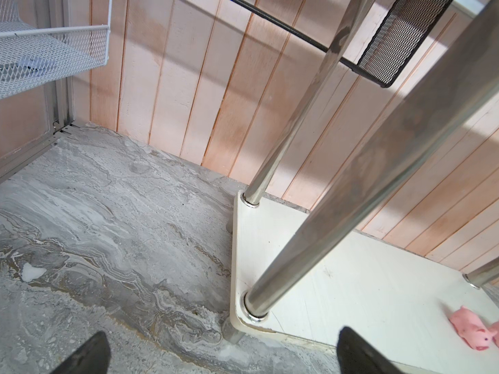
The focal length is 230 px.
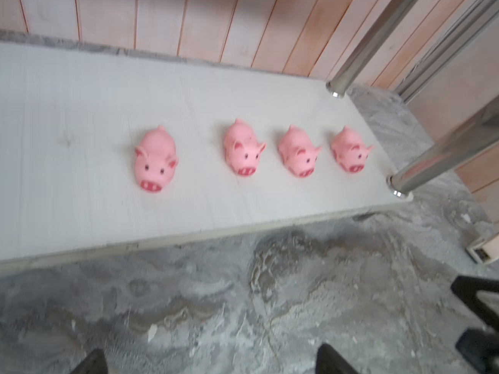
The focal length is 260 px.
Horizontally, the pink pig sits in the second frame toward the left.
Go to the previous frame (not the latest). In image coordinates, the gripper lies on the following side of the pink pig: left.
